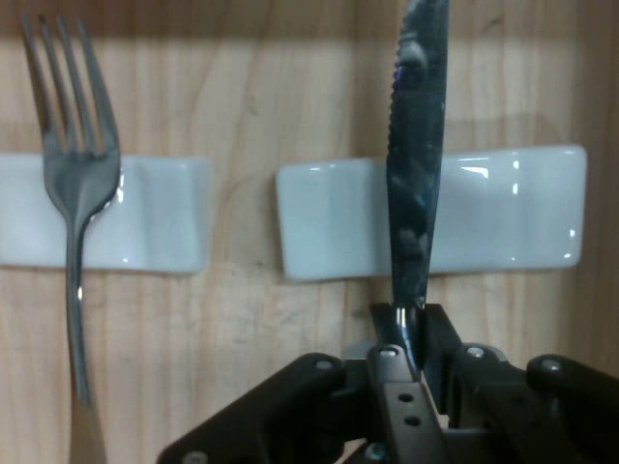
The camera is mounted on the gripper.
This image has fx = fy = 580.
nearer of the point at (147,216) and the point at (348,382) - The point at (348,382).
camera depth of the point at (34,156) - 22.4 cm.
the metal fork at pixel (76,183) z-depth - 22.4 cm.
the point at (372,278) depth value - 23.2 cm.
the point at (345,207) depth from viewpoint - 21.6 cm.
